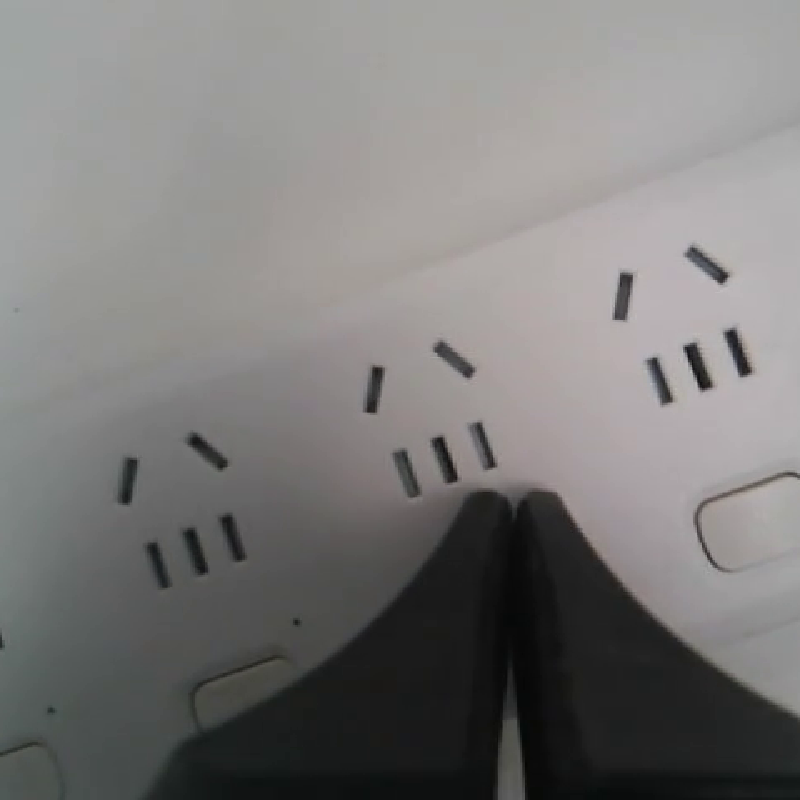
Along the gripper's own axes, the strip seen at x=554, y=317 is offset from the fingertips by one centimetre right, four centimetres up and two centimetres forward.
